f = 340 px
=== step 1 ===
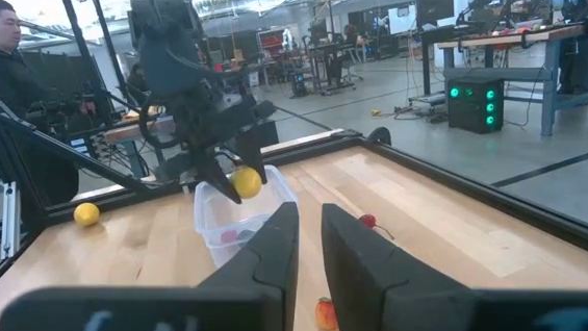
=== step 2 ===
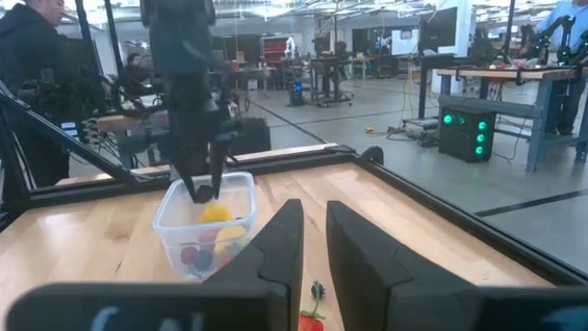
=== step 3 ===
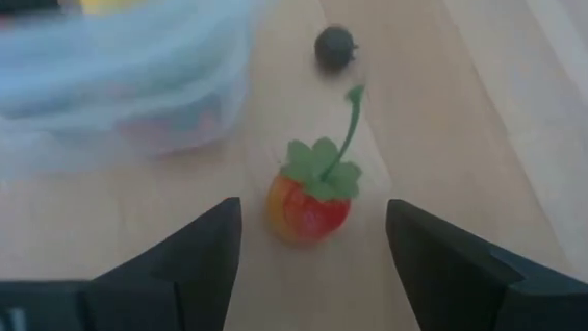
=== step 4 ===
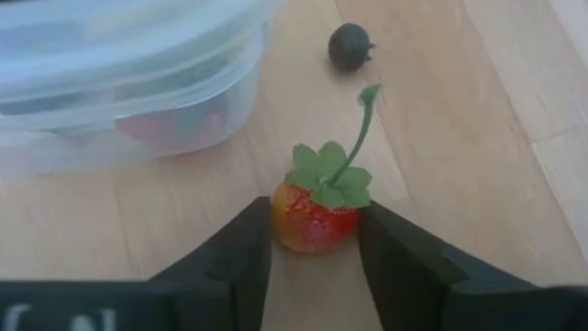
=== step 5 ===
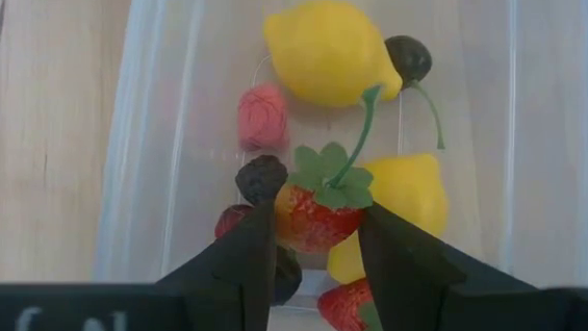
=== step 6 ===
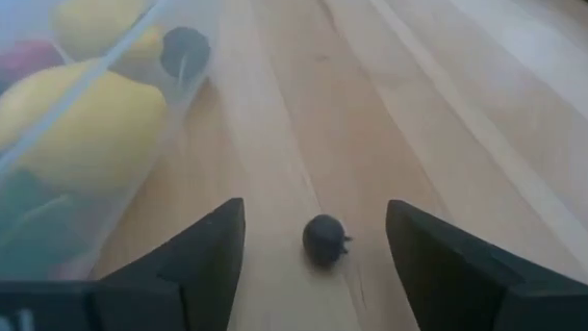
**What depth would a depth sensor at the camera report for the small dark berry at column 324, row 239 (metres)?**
0.12 m

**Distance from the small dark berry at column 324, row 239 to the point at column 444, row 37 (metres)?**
0.19 m

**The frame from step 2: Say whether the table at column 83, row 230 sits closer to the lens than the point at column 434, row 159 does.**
Yes

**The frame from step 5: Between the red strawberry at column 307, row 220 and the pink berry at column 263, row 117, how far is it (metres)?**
0.06 m

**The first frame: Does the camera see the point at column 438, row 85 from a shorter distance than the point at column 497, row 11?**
No

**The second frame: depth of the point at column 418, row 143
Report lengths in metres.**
3.90 m

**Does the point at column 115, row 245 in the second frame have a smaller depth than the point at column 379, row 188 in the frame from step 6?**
No

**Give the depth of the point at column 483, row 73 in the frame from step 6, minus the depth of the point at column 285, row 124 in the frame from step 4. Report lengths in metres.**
0.09 m

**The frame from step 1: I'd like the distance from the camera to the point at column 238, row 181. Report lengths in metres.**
0.44 m

